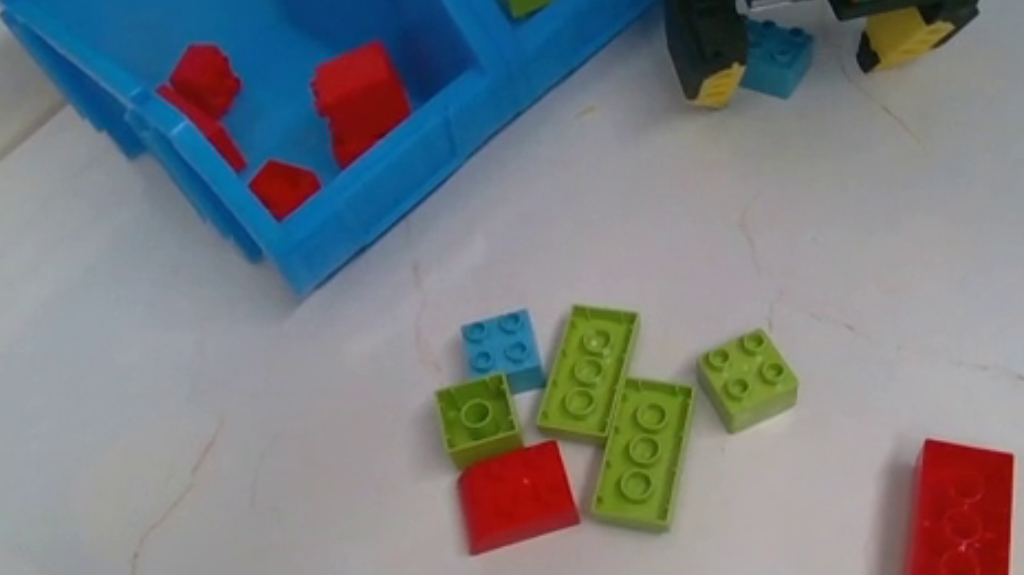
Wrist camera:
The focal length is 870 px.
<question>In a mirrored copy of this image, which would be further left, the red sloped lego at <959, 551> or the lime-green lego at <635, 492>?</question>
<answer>the red sloped lego</answer>
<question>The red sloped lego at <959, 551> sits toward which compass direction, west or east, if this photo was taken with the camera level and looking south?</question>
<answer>west</answer>
